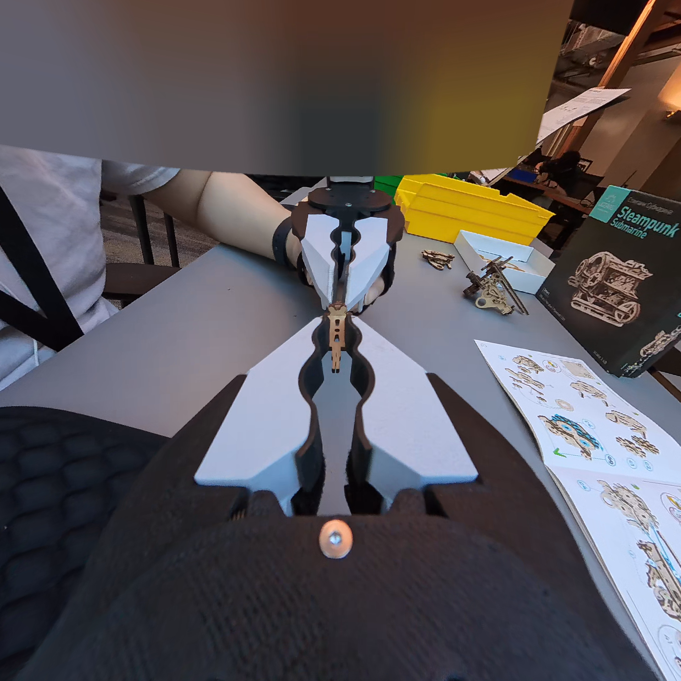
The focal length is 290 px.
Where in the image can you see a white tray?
(497,258)

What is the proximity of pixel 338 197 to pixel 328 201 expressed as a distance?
1.3 cm

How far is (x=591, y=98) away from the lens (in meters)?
1.031

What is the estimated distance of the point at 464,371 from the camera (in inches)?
11.16

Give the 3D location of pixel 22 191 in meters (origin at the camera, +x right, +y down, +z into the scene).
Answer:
(-0.203, -0.095, 0.182)

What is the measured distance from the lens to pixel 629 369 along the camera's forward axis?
0.320 meters

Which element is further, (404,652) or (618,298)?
(618,298)

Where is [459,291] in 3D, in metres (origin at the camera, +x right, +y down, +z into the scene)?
(0.182, -0.074, 0.436)

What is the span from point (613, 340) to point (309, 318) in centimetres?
35.6

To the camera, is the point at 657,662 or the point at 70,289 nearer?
the point at 657,662

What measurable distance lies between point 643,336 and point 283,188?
1187 millimetres

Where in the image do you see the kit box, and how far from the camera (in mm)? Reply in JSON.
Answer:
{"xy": [619, 283], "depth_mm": 341}

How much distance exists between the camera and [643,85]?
4919 mm

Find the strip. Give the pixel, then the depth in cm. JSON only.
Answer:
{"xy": [336, 342], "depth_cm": 14.3}

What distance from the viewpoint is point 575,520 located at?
18.5 cm

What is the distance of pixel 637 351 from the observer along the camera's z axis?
0.310 metres

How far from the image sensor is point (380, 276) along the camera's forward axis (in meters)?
0.241

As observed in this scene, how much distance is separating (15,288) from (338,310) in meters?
0.212

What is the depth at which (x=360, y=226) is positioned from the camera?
0.698 feet

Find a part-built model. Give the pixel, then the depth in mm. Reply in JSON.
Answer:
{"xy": [492, 291], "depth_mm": 392}

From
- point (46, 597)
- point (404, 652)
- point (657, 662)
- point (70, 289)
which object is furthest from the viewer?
point (70, 289)
